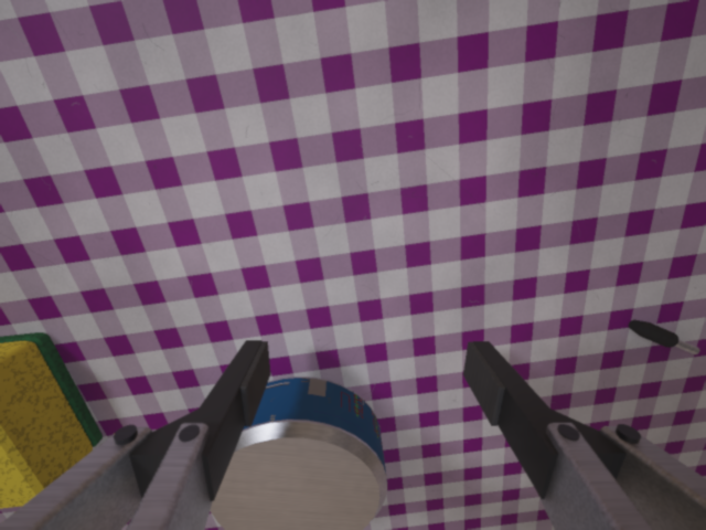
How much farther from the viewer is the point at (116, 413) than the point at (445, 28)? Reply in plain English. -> The point at (116, 413) is more remote from the camera than the point at (445, 28) by 5.4 cm.
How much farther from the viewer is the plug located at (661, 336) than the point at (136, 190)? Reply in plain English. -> The plug located at (661, 336) is more remote from the camera than the point at (136, 190) by 2.3 cm.
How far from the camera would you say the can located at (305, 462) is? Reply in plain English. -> Measured from the camera, the can located at (305, 462) is 12.6 cm away.
